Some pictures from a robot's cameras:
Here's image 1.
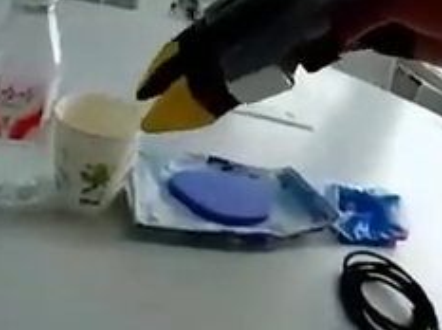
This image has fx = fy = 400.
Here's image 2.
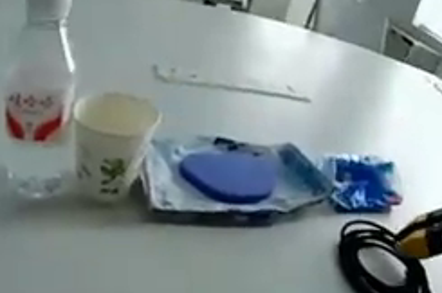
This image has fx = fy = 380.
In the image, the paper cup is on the left.
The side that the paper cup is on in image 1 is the left.
